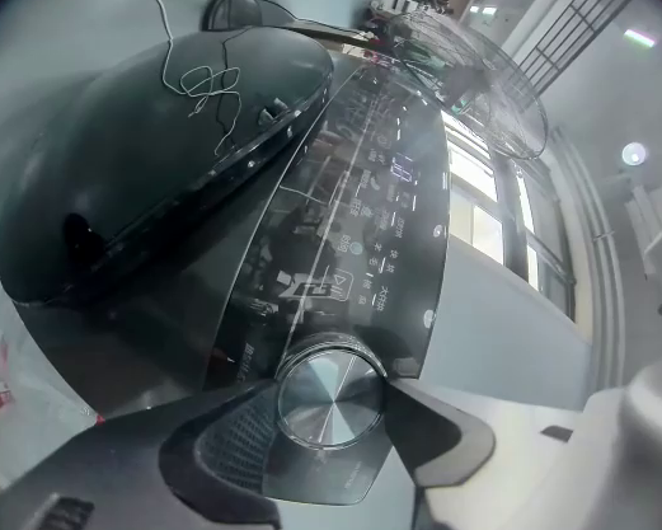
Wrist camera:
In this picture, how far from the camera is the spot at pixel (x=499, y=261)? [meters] Approximately 1.577m.
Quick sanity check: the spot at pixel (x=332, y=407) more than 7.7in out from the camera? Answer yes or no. No.
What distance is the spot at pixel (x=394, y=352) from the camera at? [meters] Around 0.107m.
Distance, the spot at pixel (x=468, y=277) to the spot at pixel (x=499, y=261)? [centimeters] I get 102.2cm.
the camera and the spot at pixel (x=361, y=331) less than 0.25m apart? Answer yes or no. Yes.
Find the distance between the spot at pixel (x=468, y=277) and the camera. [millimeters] It's roughly 1033mm from the lens.
